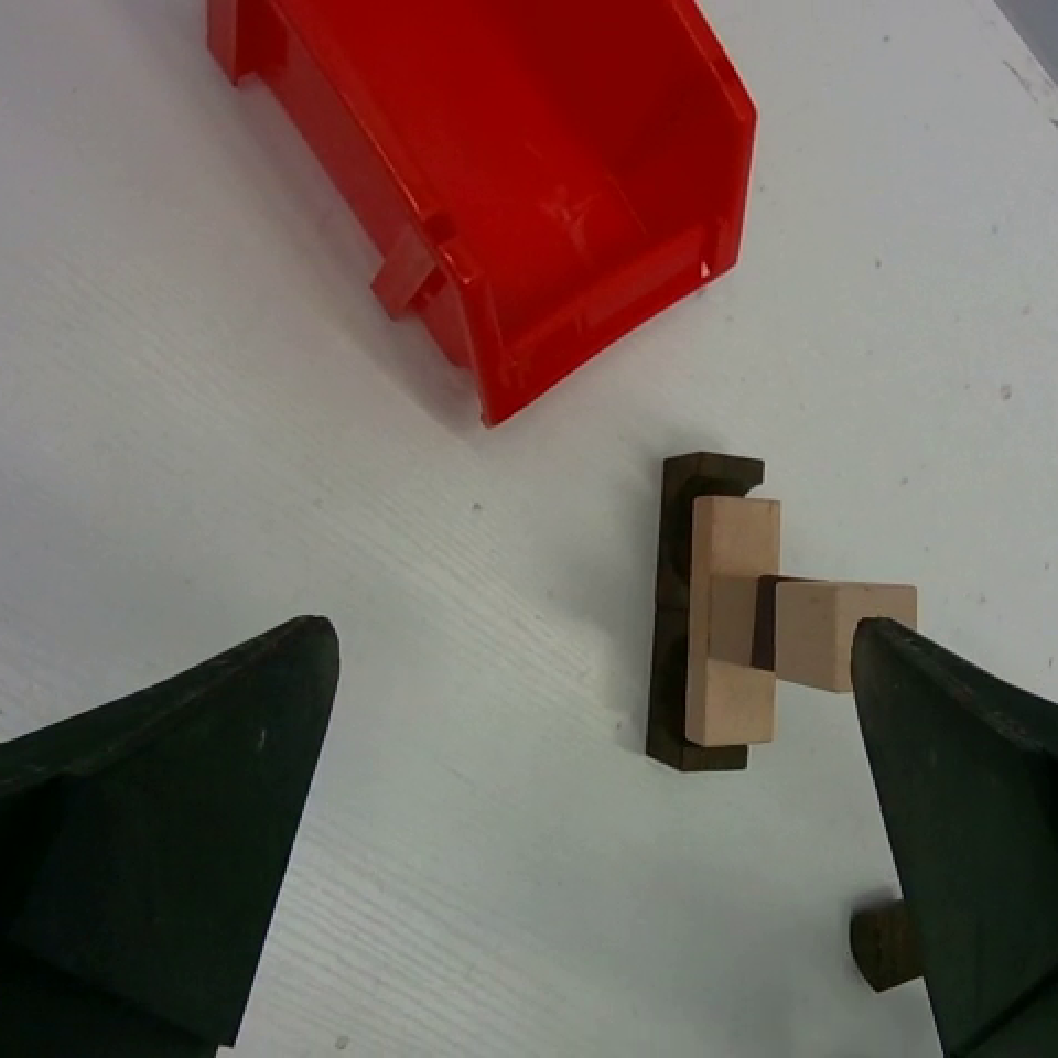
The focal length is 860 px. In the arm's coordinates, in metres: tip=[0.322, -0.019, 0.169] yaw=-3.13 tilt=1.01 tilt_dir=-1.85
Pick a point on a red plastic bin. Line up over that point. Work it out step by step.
Red plastic bin: pixel (512, 177)
Going straight down, the gripper lands at: (401, 649)
Error right in the image ≈ 0.034 m
Error up in the image ≈ 0.179 m
Image right, in the arm's axes = (cos(yaw), sin(yaw)) = (cos(-3.13), sin(-3.13)) = (-1.000, -0.012)
Image up, in the arm's axes = (-sin(yaw), cos(yaw)) = (0.012, -1.000)
Move = error right × image right + error up × image up = 0.034 × (-1.000, -0.012) + 0.179 × (0.012, -1.000) = (-0.032, -0.179) m
Target = tip + move = (0.322, -0.019) + (-0.032, -0.179) = (0.290, -0.198) m
Length of the move = √((-0.032)² + (-0.179)²) = 0.182 m
Lined up before the move (within 0.02 m)? 0.182 ≥ 0.02, so no
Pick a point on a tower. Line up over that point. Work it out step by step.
Tower: pixel (730, 618)
Going straight down, the gripper lands at: (401, 649)
Error right in the image ≈ 0.102 m
Error up in the image ≈ 0.012 m
Image right, in the arm's axes = (cos(yaw), sin(yaw)) = (cos(-3.13), sin(-3.13)) = (-1.000, -0.012)
Image up, in the arm's axes = (-sin(yaw), cos(yaw)) = (0.012, -1.000)
Move = error right × image right + error up × image up = 0.102 × (-1.000, -0.012) + 0.012 × (0.012, -1.000) = (-0.102, -0.013) m
Target = tip + move = (0.322, -0.019) + (-0.102, -0.013) = (0.220, -0.032) m
Length of the move = √((-0.102)² + (-0.013)²) = 0.103 m
Lined up before the move (within 0.02 m)? 0.103 ≥ 0.02, so no
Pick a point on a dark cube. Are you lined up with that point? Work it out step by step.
Dark cube: pixel (878, 944)
Going straight down, the gripper lands at: (401, 649)
Error right in the image ≈ 0.215 m
Error up in the image ≈ -0.134 m
Image right, in the arm's axes = (cos(yaw), sin(yaw)) = (cos(-3.13), sin(-3.13)) = (-1.000, -0.012)
Image up, in the arm's axes = (-sin(yaw), cos(yaw)) = (0.012, -1.000)
Move = error right × image right + error up × image up = 0.215 × (-1.000, -0.012) + (-0.134) × (0.012, -1.000) = (-0.217, 0.131) m
Target = tip + move = (0.322, -0.019) + (-0.217, 0.131) = (0.105, 0.112) m
Length of the move = √((-0.217)² + 0.131²) = 0.253 m
Lined up (within 0.02 m)? 0.253 ≥ 0.02, so no
